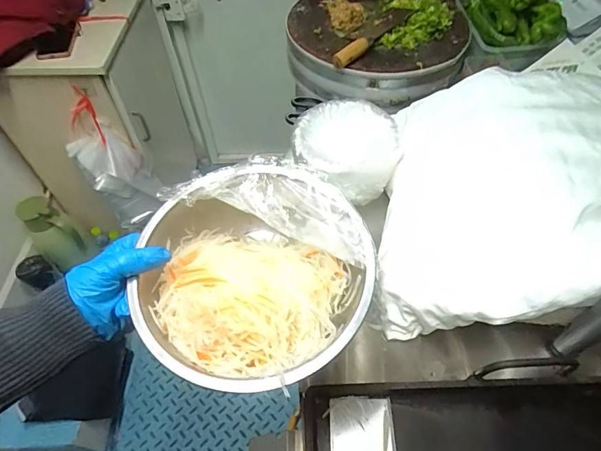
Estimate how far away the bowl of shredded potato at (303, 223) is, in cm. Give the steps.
Endpoints: (129, 282), (375, 282)
True size ≈ 24.5 cm
Apparent size = 375 − 129 = 246 px
Focal length ≈ 390 px
Depth = focal length × true size ÷ apparent size = 390 × 24.5 ÷ 246 = 38.8 cm
